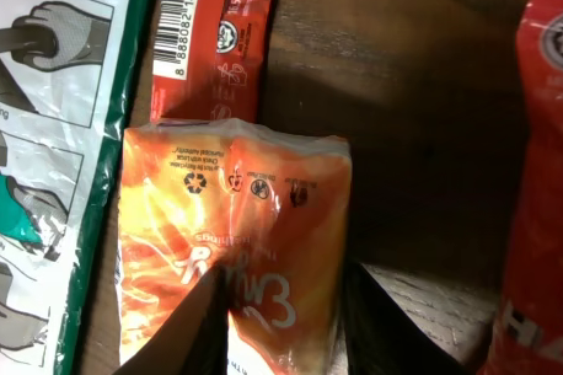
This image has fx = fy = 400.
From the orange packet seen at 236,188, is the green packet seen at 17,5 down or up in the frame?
Up
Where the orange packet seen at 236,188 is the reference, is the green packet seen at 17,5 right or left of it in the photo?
Left
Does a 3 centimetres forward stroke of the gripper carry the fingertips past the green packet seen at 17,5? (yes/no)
No
